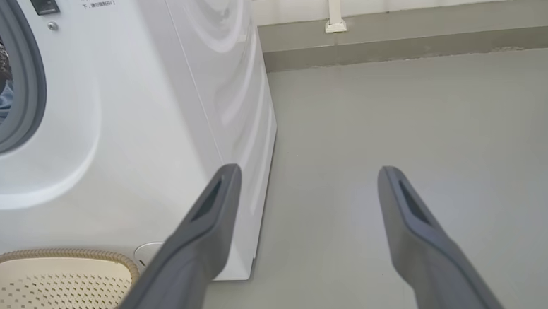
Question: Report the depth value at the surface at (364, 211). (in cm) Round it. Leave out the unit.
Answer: 64

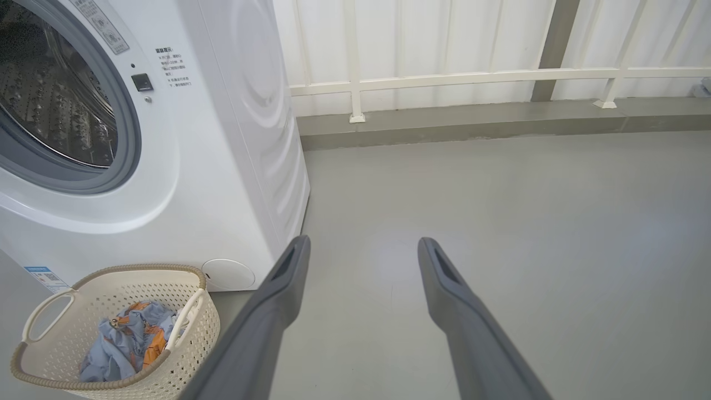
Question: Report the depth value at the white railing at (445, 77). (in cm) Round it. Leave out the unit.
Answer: 115

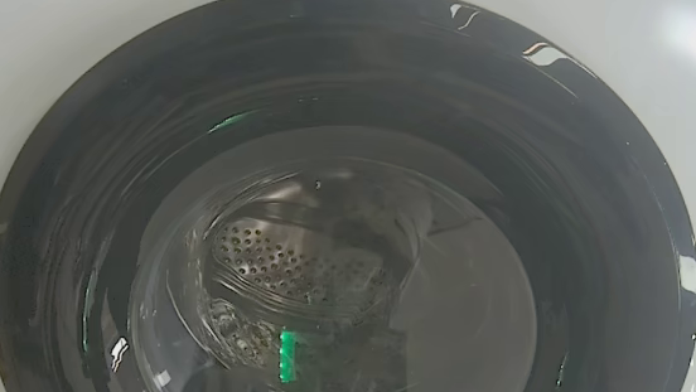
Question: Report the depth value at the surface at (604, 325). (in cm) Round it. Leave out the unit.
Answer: 41

